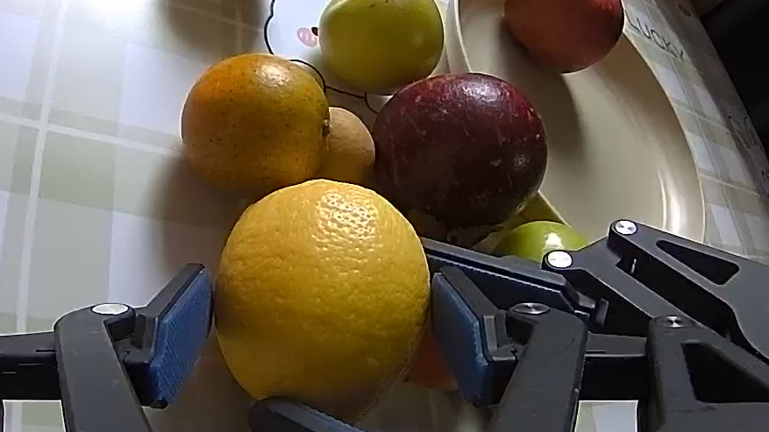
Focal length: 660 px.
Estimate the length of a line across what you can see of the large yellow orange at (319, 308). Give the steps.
Physical span ≈ 5.0 cm
Opposite edges: (298, 399), (349, 183)
Apparent span = sqrt((349 - 298)^2 + (399 - 183)^2) = 222 px
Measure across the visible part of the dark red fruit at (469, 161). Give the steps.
Physical span ≈ 5.6 cm
Opposite edges: (399, 90), (519, 212)
Apparent span = sqrt((519 - 399)^2 + (212 - 90)^2) = 171 px
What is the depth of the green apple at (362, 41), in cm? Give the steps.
Physical span ≈ 4.8 cm
Opposite edges: (321, 63), (436, 2)
Apparent span = sqrt((436 - 321)^2 + (63 - 2)^2) = 130 px
Distance = focal length * physical span / apparent span = 660 * 4.8 / 130 = 24.4 cm
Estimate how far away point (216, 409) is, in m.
0.159
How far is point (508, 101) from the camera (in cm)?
20.1
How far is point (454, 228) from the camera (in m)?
0.203
